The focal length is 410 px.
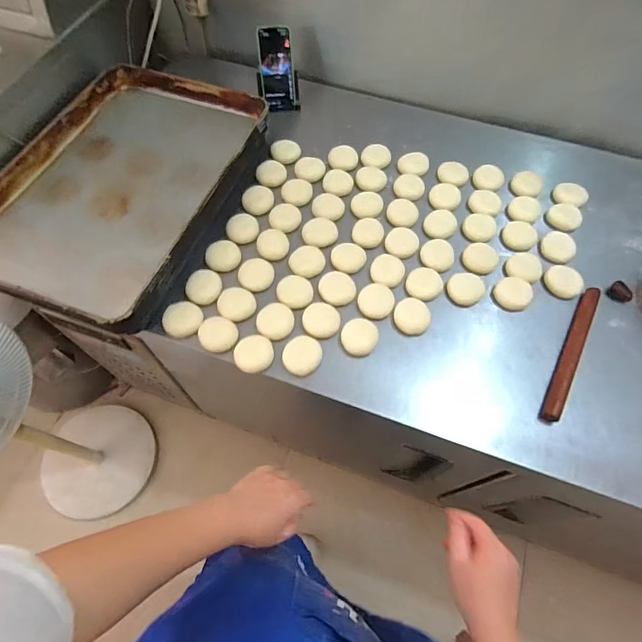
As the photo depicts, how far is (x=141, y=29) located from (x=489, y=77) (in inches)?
32.47

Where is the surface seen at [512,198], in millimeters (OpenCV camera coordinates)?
(407, -259, 876)

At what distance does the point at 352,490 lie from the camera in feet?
4.401

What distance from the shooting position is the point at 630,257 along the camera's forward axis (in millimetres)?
819

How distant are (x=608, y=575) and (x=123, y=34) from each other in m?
1.924

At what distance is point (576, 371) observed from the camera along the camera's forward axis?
2.262 feet

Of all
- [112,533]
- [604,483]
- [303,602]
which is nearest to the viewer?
[112,533]

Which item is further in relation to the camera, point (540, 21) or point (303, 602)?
point (540, 21)

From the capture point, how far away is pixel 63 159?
86.6 cm

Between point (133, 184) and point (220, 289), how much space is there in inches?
13.22

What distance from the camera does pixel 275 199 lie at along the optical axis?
2.879 ft

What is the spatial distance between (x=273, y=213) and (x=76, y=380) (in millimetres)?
1003

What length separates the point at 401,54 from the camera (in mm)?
984

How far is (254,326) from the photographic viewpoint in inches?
28.99

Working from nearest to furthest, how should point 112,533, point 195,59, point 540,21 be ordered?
point 112,533
point 540,21
point 195,59

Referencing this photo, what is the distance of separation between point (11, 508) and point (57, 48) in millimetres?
1338

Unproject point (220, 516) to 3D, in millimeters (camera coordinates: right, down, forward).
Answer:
(-112, 217, 460)

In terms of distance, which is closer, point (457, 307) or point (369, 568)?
point (457, 307)

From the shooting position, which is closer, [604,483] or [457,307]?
[604,483]

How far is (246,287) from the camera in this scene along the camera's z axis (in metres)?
0.764

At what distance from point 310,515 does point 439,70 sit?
129.6cm

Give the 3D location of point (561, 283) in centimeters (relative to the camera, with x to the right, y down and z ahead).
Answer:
(45.0, -7.0, 77.2)

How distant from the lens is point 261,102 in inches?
35.73
